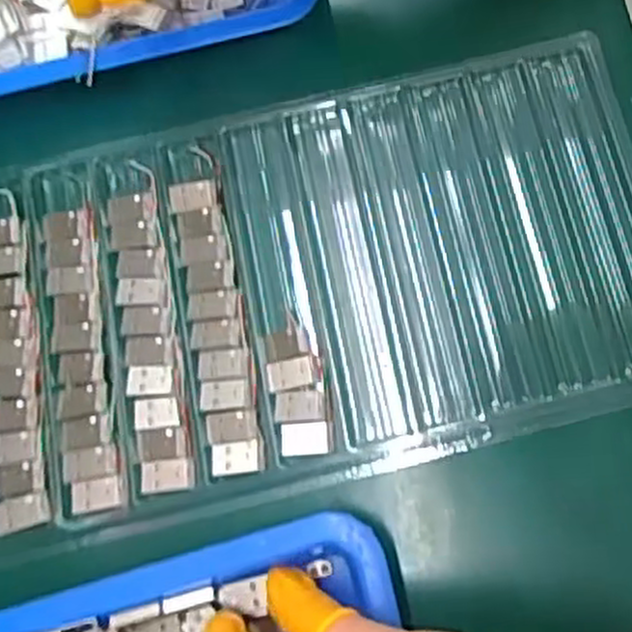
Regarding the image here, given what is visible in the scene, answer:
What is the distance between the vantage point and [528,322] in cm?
31.7

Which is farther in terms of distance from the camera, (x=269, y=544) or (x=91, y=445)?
(x=91, y=445)

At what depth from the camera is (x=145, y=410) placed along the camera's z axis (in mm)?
332

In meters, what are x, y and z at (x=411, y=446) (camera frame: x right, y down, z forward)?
(0.040, 0.051, 0.315)

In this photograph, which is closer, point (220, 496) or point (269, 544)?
point (269, 544)

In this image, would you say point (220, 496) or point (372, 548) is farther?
point (220, 496)

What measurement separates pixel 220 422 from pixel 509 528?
0.12 meters

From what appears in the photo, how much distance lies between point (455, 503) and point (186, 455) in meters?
0.11

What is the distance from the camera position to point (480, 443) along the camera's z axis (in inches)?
12.28

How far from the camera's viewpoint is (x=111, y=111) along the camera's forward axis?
36.6cm

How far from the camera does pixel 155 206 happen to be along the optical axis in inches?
13.63

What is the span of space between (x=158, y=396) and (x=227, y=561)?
2.81 inches

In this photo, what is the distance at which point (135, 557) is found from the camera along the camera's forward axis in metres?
0.34

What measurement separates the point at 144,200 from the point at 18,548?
0.472ft

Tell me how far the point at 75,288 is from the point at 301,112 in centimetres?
12.0

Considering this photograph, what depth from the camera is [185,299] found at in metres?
0.34

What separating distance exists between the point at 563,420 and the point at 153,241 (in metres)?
0.19

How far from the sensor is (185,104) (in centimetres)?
36.3

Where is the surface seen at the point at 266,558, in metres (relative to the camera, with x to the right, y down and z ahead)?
(-0.015, 0.086, 0.299)

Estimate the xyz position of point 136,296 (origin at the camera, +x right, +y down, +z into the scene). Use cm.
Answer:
(-7.2, -1.0, 34.0)

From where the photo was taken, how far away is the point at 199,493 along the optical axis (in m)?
0.33
